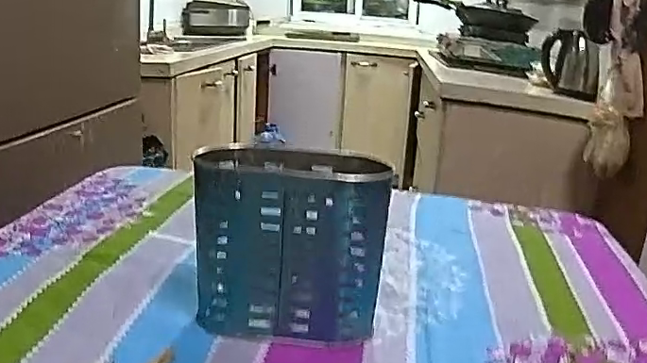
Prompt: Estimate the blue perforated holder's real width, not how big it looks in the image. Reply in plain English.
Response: About 5.7 inches, judging by the image.

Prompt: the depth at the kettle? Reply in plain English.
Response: Approximately 60.8 inches.

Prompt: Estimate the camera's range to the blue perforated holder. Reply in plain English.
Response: The depth is 17.0 inches.

